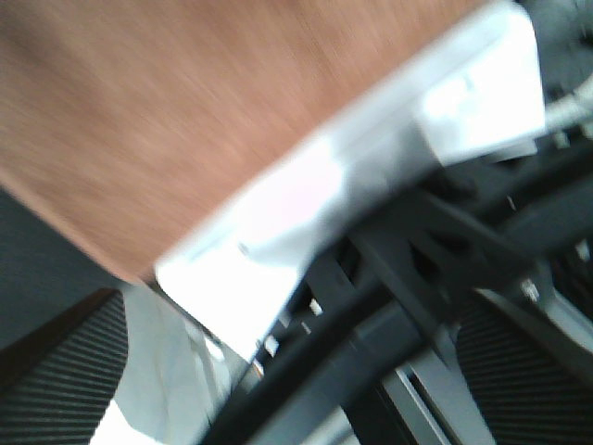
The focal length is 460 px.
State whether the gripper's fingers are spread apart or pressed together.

Spread apart

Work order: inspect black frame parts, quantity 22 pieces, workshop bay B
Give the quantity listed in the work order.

The work order lists 22 pieces.

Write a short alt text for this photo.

Blurry gripper-camera view of a brown surface, a white piece and black bar-like parts.

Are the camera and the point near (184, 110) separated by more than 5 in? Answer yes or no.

Yes.

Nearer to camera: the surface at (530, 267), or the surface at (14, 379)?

surface at (14, 379)

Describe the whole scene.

A blurry, tilted close-up shows a flat brown surface at the top, with a white piece running along its edge. Black bar-like parts cross the right side and lower middle. Dark ribbed gripper fingers reach in from the two lower corners.

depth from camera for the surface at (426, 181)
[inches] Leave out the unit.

19.8

